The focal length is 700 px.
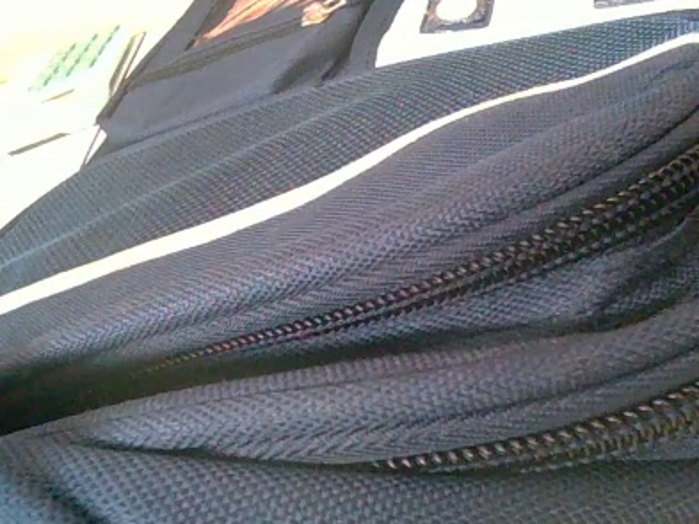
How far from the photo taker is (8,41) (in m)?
0.631

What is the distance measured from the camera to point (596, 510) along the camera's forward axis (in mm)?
75

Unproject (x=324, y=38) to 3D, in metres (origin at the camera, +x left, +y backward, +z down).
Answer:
(0.009, -0.262, -0.082)

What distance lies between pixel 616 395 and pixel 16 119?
23.16 inches

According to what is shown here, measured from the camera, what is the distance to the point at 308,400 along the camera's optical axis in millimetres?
76

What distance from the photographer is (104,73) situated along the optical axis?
1.797ft

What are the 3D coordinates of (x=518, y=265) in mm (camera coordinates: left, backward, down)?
(-21, -87, 0)

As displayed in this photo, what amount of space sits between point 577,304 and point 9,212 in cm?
47.6

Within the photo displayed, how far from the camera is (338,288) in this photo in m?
0.088

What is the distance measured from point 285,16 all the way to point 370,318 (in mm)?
231

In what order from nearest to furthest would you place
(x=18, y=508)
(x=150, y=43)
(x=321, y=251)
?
(x=18, y=508) → (x=321, y=251) → (x=150, y=43)

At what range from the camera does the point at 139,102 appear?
304 millimetres

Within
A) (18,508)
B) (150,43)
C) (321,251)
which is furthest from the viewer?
(150,43)

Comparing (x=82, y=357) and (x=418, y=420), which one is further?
(x=82, y=357)

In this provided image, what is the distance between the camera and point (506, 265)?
8.6 centimetres

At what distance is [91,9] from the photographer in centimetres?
58.7

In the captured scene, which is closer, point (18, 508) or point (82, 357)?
point (18, 508)

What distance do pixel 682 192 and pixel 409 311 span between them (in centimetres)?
3.9

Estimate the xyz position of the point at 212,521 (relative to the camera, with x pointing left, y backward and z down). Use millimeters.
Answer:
(13, -69, 25)

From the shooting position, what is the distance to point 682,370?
76mm

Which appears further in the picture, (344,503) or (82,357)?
(82,357)

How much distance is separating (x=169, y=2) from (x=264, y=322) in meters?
0.536
